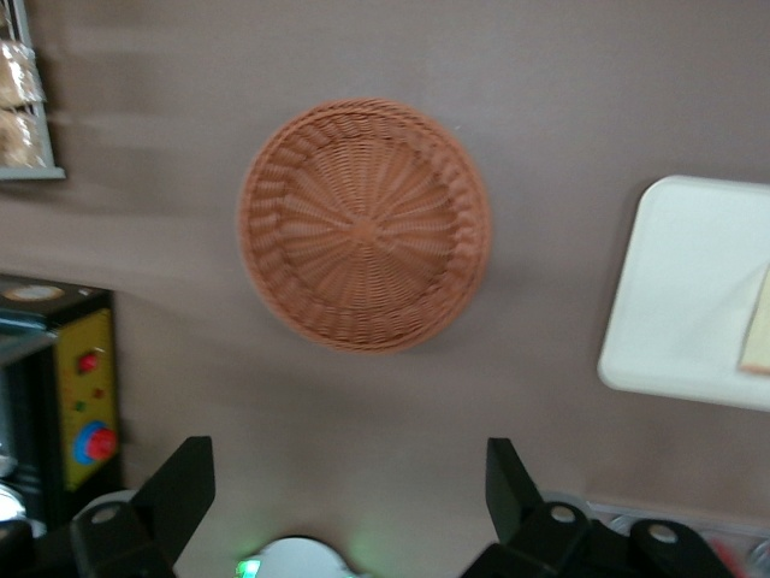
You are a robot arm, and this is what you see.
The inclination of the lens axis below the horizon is 74°.
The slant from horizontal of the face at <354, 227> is 2°.
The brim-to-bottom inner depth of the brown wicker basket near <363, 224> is 4.7 cm.
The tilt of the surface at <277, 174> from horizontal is 55°.
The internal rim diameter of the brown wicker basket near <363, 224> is 27.5 cm.
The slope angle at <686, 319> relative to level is 0°.
